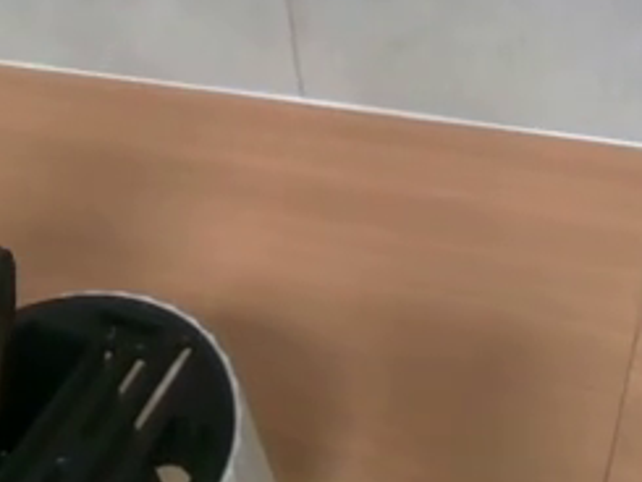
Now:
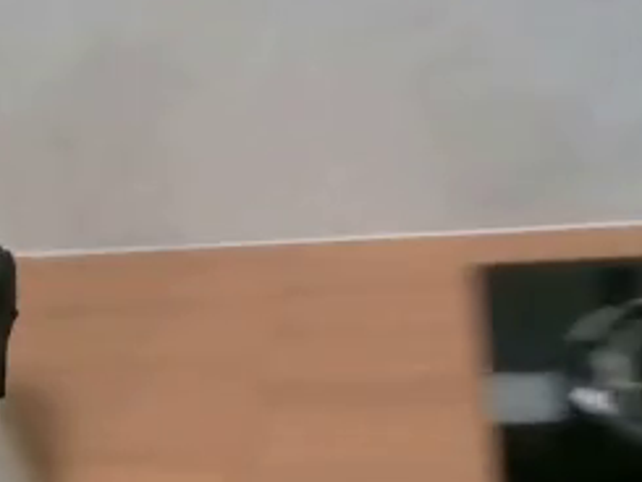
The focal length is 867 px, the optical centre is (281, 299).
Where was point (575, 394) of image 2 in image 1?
out of view
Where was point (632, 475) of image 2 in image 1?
out of view
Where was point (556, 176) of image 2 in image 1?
out of view
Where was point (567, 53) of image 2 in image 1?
out of view
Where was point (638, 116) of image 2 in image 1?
out of view
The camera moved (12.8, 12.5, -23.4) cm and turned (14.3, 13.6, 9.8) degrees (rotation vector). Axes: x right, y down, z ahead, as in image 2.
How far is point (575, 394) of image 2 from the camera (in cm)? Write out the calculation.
In image 1: out of view, so can't triangulate
Estimated depth ~ 66.8 cm
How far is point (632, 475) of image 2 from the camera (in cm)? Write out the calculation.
In image 1: out of view, so can't triangulate
Estimated depth ~ 59.8 cm
